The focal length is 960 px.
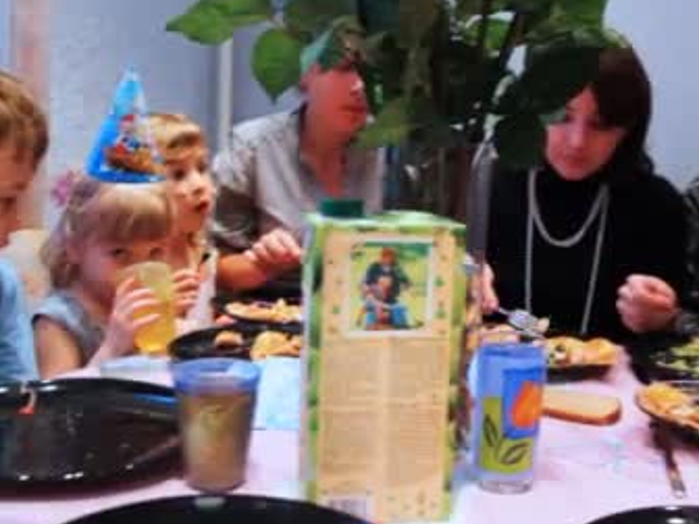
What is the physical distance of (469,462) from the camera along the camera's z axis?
1007 millimetres

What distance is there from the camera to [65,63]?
262 cm

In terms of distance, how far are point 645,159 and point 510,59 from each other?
123 cm

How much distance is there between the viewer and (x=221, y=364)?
963 mm

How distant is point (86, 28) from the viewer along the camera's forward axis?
8.84ft

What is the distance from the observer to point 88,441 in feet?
3.41

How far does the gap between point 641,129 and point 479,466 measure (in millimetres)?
1282

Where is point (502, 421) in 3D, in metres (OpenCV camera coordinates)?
(0.15, 0.16, 0.94)

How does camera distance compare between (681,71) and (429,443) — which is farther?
(681,71)

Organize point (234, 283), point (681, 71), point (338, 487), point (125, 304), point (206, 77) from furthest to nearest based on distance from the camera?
point (206, 77) > point (681, 71) > point (234, 283) > point (125, 304) > point (338, 487)

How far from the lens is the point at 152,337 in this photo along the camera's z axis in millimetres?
1408

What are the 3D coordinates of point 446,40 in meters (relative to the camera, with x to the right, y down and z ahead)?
(0.10, -0.22, 0.95)

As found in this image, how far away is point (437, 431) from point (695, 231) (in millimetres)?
1410

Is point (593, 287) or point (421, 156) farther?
point (593, 287)

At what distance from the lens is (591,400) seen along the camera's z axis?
120cm

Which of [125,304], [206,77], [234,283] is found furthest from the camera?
[206,77]

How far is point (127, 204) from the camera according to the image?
1.68 metres

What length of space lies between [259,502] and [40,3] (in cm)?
187

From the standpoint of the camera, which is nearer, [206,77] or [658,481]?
[658,481]

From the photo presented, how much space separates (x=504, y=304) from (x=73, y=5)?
146 centimetres

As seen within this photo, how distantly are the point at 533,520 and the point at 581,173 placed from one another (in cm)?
130

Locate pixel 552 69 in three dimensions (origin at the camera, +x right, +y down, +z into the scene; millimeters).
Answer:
(209, -199, 969)

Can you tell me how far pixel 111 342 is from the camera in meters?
1.41
